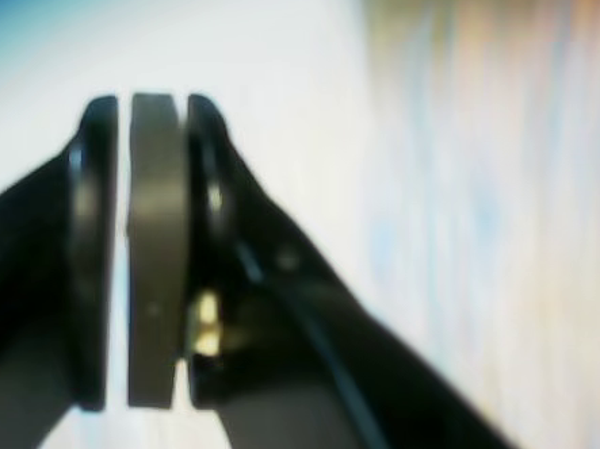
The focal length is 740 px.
distance camera the point at 472,139
Answer in a sentence.
The camera depth at the point at 472,139 is 550 mm.

distance camera the point at 519,157
Answer in a sentence.
The camera depth at the point at 519,157 is 536 mm.

Need depth of the point at 194,56 from the camera. Answer in a sentence.
In this image, the depth of the point at 194,56 is roughly 658 mm.

Please tell me the depth of the point at 562,240 as seen from the camera. Answer in a sentence.
The distance from the camera to the point at 562,240 is 512 mm.

Camera distance of the point at 472,373? Answer in a sentence.
Looking through the camera, the point at 472,373 is about 496 mm away.

How far off is the point at 286,253 from whoever took this picture? Answer in a sentence.
The camera is separated from the point at 286,253 by 88 mm.

